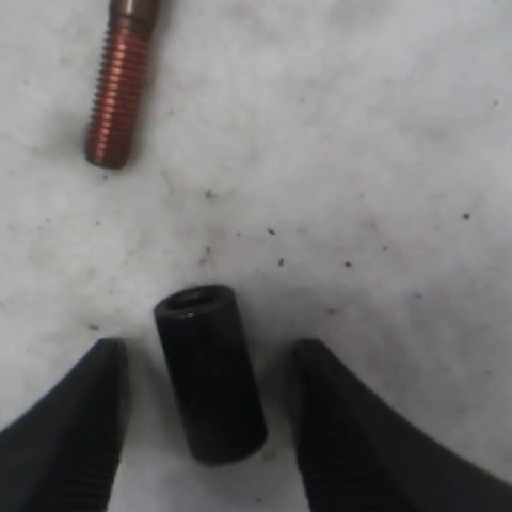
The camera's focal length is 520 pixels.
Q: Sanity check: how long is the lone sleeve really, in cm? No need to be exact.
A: 4 cm
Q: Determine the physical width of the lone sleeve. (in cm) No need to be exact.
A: 2 cm
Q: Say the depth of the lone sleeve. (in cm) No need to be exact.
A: 11 cm
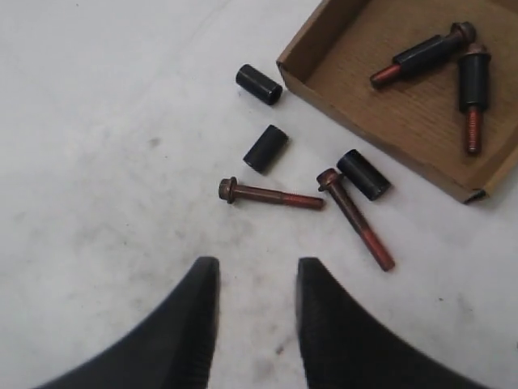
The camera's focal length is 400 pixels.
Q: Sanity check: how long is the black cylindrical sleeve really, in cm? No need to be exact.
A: 3 cm
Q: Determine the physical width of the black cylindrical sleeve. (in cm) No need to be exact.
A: 2 cm
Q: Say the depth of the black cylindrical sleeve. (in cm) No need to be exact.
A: 28 cm
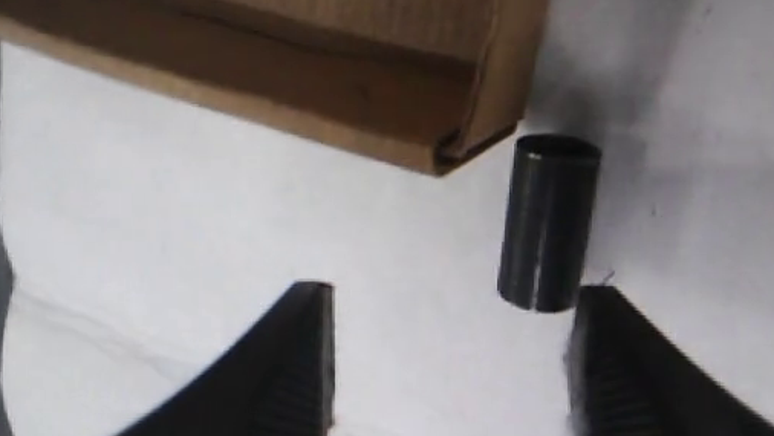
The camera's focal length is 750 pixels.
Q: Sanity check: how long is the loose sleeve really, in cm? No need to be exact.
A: 4 cm
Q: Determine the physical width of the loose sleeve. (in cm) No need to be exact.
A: 2 cm
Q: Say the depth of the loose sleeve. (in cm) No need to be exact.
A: 16 cm
